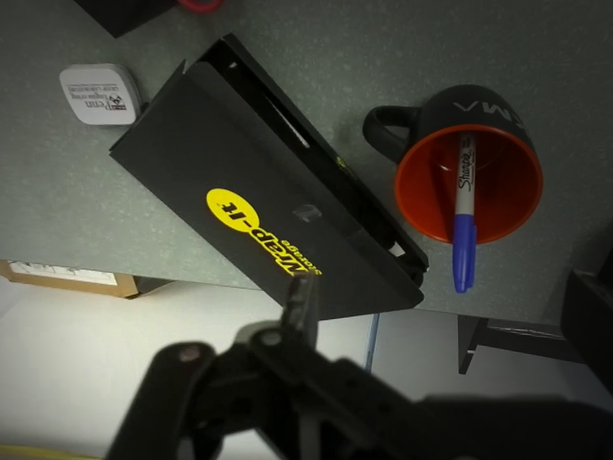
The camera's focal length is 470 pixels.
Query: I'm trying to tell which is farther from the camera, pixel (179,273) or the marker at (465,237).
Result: Pixel (179,273)
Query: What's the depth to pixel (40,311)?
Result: 89.9 cm
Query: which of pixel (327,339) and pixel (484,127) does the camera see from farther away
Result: Pixel (327,339)
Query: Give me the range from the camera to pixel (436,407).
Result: 9.1 cm
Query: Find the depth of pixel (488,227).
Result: 30.7 cm
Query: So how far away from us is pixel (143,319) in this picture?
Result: 87.1 cm
